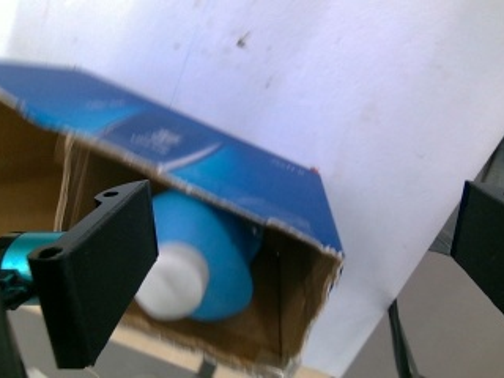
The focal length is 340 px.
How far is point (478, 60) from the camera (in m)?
0.30
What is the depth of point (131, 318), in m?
0.20
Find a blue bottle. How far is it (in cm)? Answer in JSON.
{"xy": [208, 249], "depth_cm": 17.9}
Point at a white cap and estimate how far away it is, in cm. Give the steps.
Location: (174, 282)
Edge pixels: (159, 319), (192, 247)
Size in the image = sqrt((192 - 159)^2 + (319 - 247)^2) = 79 px
Real size: about 4.1 cm
Distance from the camera = focal length * real size / size in the image = 340 * 4.1 / 79 = 17.6 cm
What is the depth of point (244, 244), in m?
0.20
